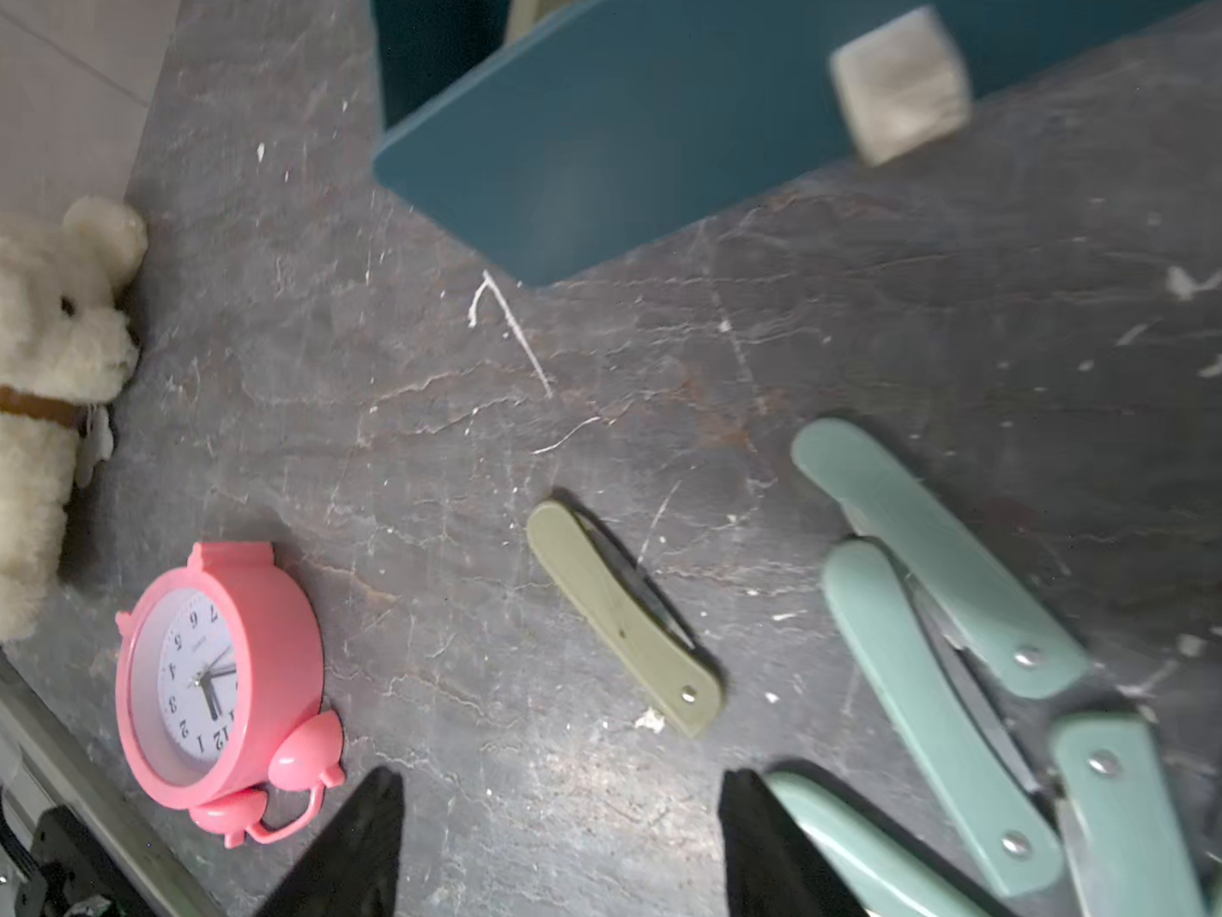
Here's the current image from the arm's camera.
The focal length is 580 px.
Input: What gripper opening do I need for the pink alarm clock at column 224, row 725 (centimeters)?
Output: 10.7 cm.
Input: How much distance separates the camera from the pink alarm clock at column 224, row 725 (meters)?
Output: 0.277 m.
